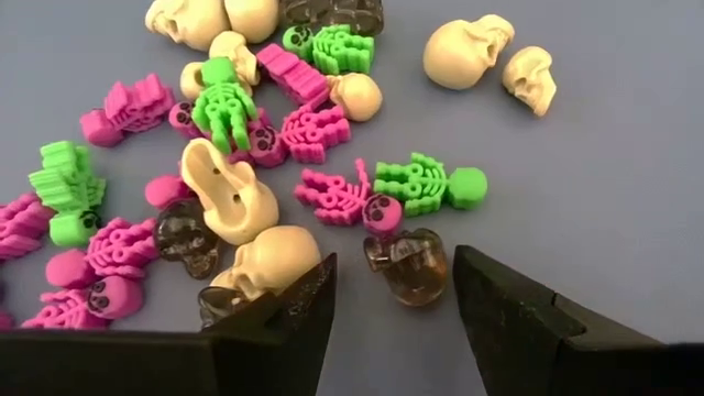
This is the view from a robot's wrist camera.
If the picture were reflected across its vertical centre line, is the cream skull near <270, 262> then to the right or left of the dark brown skull near <406, 265>?

Right

In which direction, rightward or leftward from the camera, would a sideways sweep of the cream skull near <270, 262> bring it into contact with the dark brown skull near <406, 265>?

Rightward

